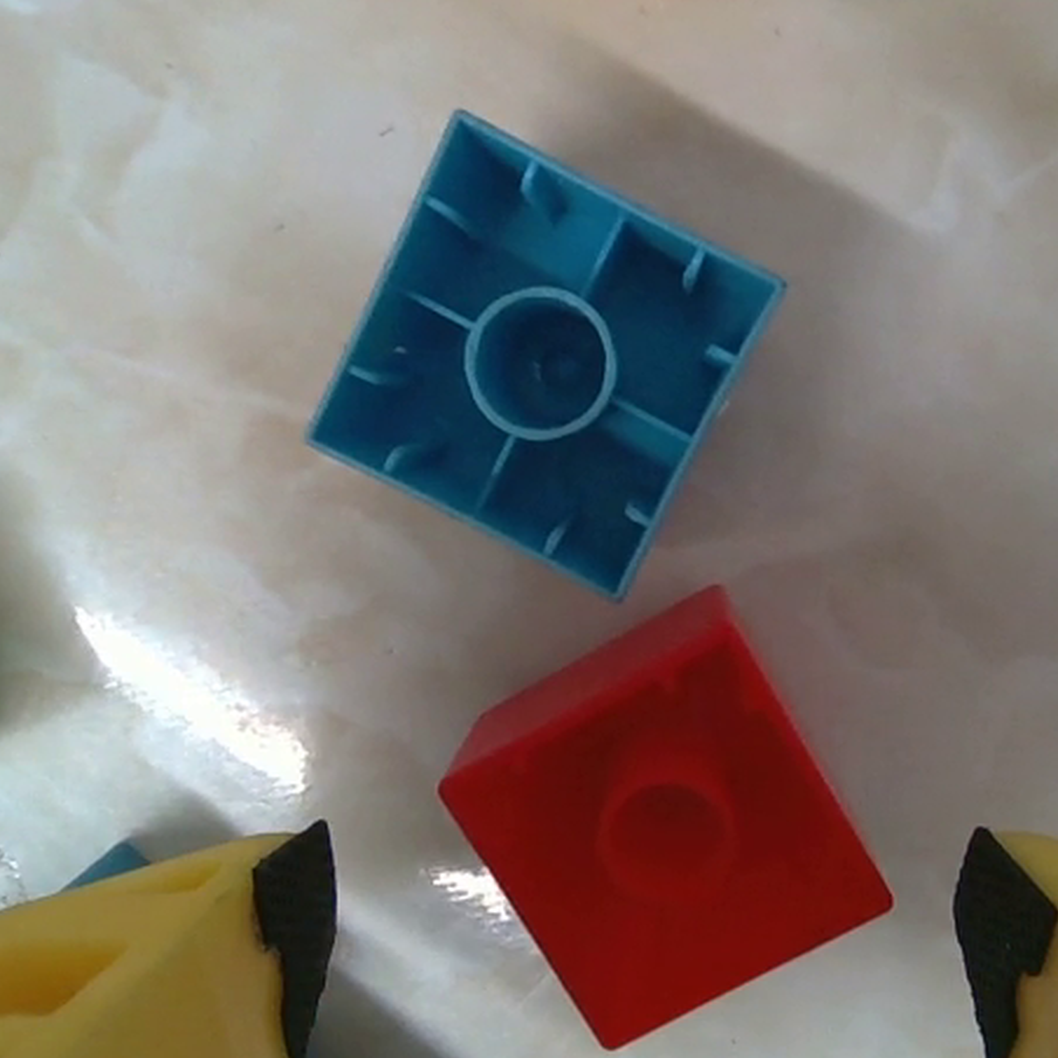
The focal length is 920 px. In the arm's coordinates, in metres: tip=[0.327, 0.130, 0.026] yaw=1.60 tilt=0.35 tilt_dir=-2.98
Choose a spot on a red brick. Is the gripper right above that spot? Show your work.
Red brick: at (672, 815)
Spot straight below the gripper: (643, 879)
Error right in the image: about 0.003 m
Error up in the image: about 0.009 m
Image right, in the arm's axes = (cos(yaw), sin(yaw)) = (cos(1.60), sin(1.60)) = (-0.029, 1.000)
Image up, in the arm's axes = (-sin(yaw), cos(yaw)) = (-1.000, -0.029)
Move = error right * image right + error up * image up = 0.003 * (-0.029, 1.000) + 0.009 * (-1.000, -0.029) = (-0.009, 0.003) m
New position = tip + move = (0.327, 0.130) + (-0.009, 0.003) = (0.318, 0.133) m
Distance to move = sqrt((-0.009)^2 + 0.003^2) = 0.009 m
Lined up (within 0.02 m)? 0.009 < 0.02, so yes
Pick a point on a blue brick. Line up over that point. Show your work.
Blue brick: at (548, 354)
Spot straight below the gripper: (643, 879)
Error right in the image: about -0.009 m
Error up in the image: about 0.053 m
Image right, in the arm's axes = (cos(yaw), sin(yaw)) = (cos(1.60), sin(1.60)) = (-0.029, 1.000)
Image up, in the arm's axes = (-sin(yaw), cos(yaw)) = (-1.000, -0.029)
Move = error right * image right + error up * image up = -0.009 * (-0.029, 1.000) + 0.053 * (-1.000, -0.029) = (-0.053, -0.011) m
New position = tip + move = (0.327, 0.130) + (-0.053, -0.011) = (0.274, 0.119) m
Distance to move = sqrt((-0.053)^2 + (-0.011)^2) = 0.054 m
Already lined up (within 0.02 m)? 0.054 >= 0.02, so no
